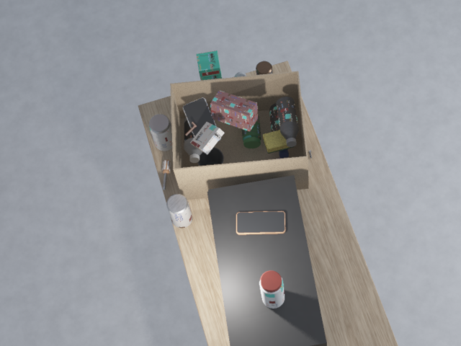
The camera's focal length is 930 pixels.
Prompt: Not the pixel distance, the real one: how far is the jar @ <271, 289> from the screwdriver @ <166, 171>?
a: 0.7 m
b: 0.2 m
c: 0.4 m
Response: a: 0.7 m

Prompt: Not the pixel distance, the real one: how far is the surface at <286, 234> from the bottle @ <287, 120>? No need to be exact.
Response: 0.4 m

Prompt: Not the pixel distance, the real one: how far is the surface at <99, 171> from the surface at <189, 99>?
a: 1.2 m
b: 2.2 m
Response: a: 1.2 m

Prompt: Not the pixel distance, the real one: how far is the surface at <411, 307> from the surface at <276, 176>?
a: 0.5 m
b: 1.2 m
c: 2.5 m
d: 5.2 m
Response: b: 1.2 m

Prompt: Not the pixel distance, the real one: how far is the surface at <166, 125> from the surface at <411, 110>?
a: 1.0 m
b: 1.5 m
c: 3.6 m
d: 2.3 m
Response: b: 1.5 m

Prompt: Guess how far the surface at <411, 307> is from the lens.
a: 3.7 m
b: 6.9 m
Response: a: 3.7 m

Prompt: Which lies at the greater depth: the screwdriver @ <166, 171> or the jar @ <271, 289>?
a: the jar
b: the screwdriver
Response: b: the screwdriver

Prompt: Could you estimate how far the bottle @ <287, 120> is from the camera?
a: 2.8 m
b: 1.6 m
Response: a: 2.8 m

